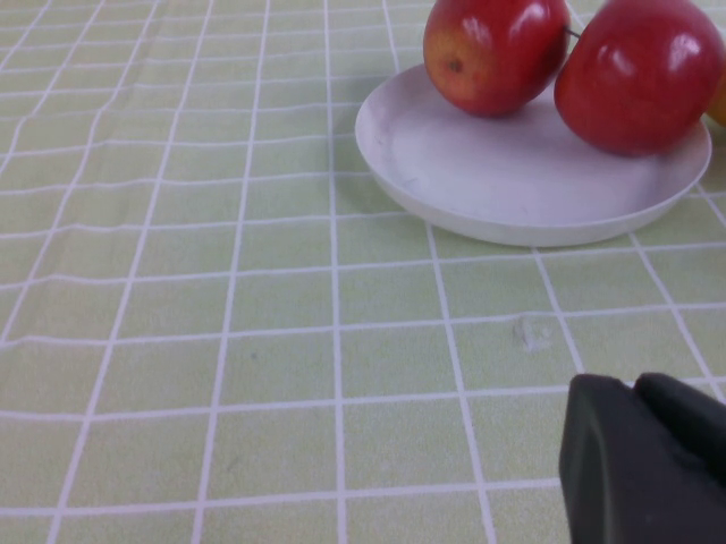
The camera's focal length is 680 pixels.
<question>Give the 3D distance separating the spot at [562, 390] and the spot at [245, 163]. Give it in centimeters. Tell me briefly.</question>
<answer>The 3D distance between the spot at [562, 390] and the spot at [245, 163] comes to 22.3 centimeters.</answer>
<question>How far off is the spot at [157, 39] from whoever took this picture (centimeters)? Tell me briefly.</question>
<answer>Looking through the camera, the spot at [157, 39] is about 53.3 centimeters away.</answer>
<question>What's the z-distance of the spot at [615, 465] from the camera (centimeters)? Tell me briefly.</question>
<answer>The spot at [615, 465] lies at roughly 8.0 centimeters from the camera.</answer>
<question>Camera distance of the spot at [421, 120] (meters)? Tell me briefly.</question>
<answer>The z-distance from the camera to the spot at [421, 120] is 0.416 meters.</answer>
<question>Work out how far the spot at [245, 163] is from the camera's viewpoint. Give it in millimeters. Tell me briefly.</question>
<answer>Along the camera's viewing axis, the spot at [245, 163] is 396 millimeters out.</answer>
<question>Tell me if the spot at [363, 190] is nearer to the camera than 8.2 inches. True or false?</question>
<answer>False.</answer>
